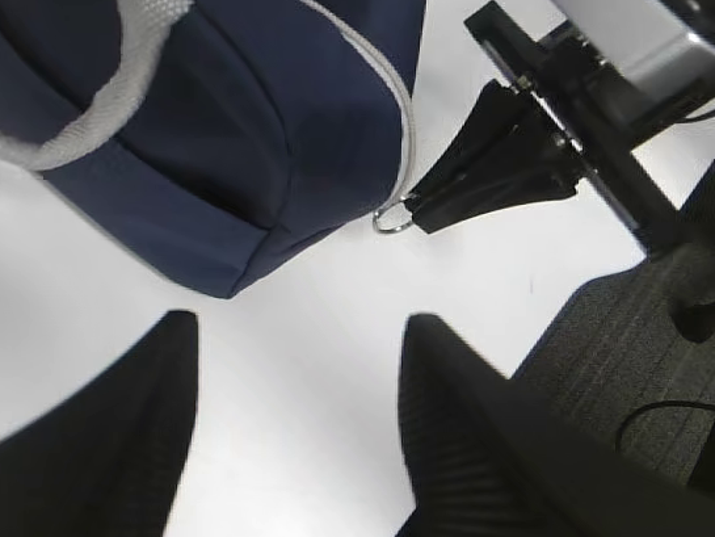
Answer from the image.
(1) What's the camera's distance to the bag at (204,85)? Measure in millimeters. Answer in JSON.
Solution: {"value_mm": 193}
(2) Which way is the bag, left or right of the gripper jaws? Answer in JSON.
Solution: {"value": "left"}
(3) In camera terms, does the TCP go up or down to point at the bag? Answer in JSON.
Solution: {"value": "up"}
